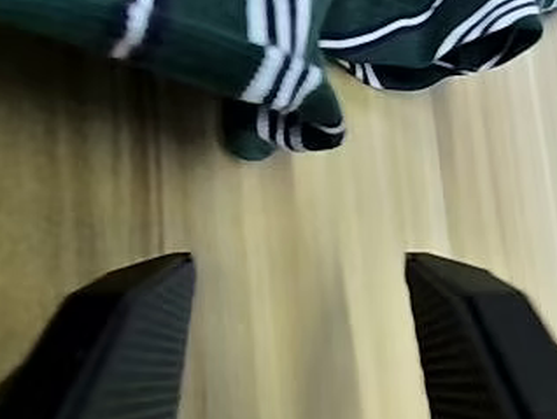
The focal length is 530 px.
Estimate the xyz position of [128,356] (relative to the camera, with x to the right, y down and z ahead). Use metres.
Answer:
(-0.020, 0.019, 0.070)

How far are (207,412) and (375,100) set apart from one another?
10.3 centimetres

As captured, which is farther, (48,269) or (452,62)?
(452,62)

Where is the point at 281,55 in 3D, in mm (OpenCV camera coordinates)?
(1, -26, 89)

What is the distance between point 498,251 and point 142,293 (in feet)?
0.51

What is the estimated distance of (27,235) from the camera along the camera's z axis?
0.10m

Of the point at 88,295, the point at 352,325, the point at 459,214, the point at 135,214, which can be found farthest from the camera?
the point at 459,214

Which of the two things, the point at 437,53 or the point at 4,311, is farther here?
the point at 437,53

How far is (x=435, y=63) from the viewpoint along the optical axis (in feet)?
0.52

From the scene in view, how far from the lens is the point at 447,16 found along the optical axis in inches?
5.93

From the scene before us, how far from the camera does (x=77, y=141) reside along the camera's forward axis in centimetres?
10.4

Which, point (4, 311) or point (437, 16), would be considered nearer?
point (4, 311)

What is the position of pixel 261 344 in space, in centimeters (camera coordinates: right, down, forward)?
(-0.4, 3.1, 12.2)

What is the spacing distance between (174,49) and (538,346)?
0.220ft

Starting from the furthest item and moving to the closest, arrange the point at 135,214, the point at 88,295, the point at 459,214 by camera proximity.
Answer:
the point at 459,214 → the point at 135,214 → the point at 88,295

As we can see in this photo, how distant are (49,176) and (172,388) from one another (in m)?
0.04

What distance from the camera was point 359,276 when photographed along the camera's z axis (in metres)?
0.15

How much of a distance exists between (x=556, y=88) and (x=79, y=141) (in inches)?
9.19

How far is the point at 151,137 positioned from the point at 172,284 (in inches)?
1.48

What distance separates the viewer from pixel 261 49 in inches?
3.45

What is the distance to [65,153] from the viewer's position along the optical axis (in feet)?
0.33

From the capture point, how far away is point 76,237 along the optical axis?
0.10 metres

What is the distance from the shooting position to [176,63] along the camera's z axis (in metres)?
0.09
